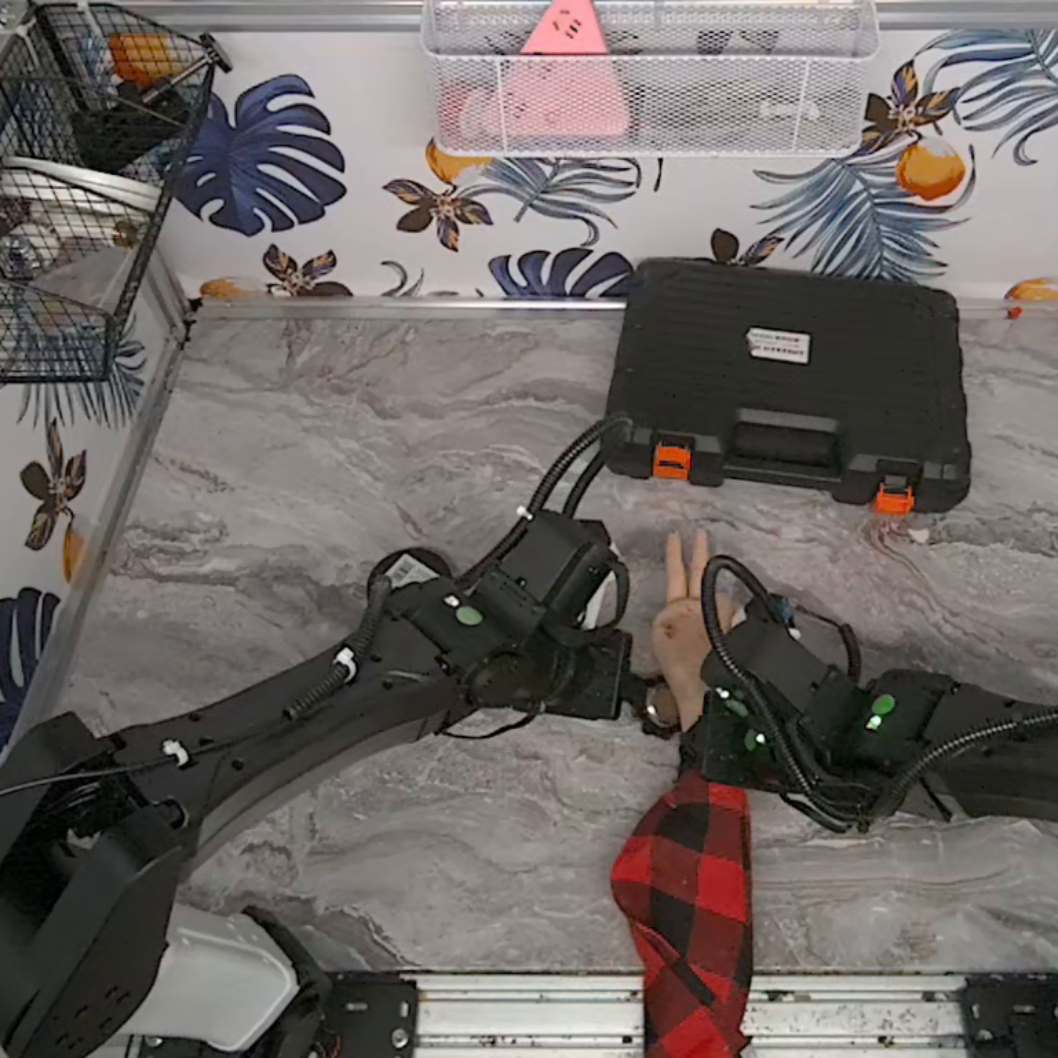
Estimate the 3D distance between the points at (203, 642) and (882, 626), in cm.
64.4
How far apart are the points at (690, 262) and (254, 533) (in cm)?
57.5
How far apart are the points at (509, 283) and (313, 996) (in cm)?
81.8
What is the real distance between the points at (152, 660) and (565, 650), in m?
0.476
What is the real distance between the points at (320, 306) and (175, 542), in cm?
37.6
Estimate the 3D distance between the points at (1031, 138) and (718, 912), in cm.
82.9
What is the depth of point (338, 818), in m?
0.867
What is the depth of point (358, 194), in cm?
116.6
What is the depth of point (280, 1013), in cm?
64.3
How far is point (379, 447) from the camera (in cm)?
111.6
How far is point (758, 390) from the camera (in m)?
1.089
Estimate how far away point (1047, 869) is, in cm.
84.2
